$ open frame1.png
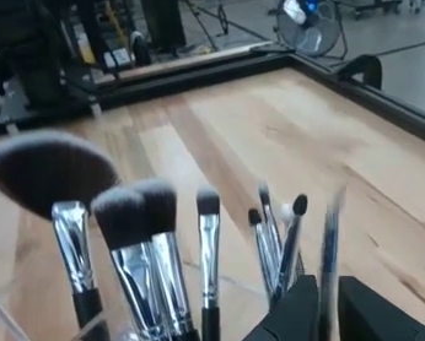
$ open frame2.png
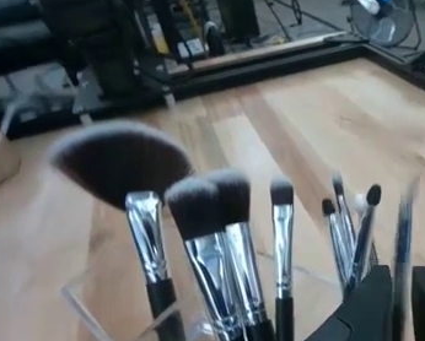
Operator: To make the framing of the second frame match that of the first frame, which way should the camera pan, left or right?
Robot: right
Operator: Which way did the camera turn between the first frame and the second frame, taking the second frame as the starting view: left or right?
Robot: right
